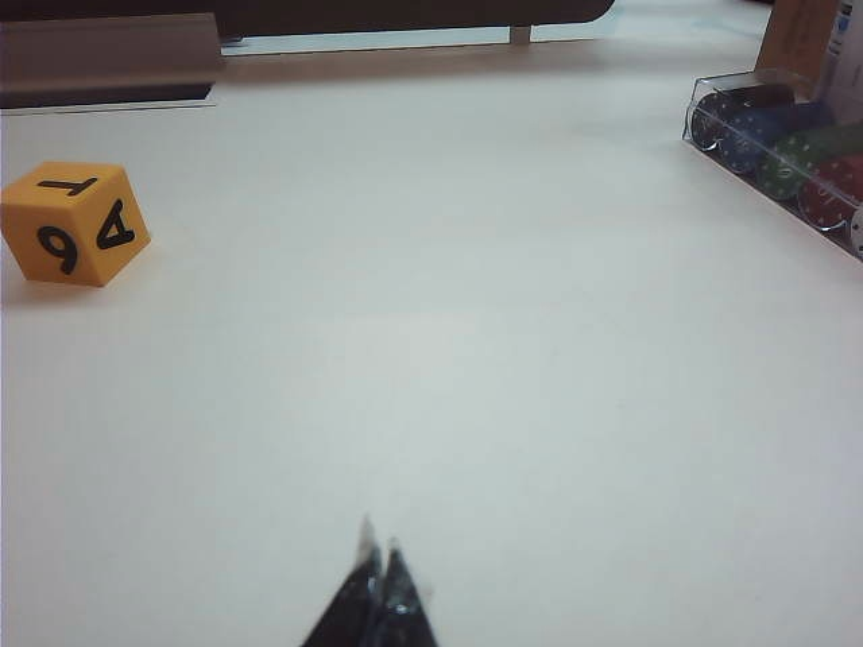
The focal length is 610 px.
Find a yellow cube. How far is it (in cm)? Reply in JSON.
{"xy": [73, 223], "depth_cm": 32.1}
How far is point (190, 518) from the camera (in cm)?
22.8
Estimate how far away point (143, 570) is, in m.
0.212
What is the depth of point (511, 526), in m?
0.222
